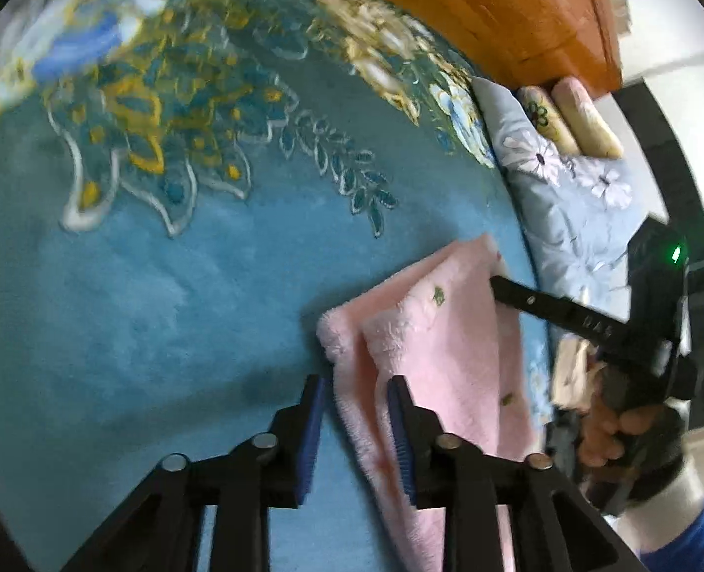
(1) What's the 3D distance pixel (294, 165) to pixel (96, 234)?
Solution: 11.3 centimetres
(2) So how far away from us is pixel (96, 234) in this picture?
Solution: 8.7 centimetres
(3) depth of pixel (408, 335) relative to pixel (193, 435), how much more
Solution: 5.0 centimetres
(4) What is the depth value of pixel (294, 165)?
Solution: 16.4 centimetres
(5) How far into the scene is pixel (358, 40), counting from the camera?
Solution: 27.7 centimetres
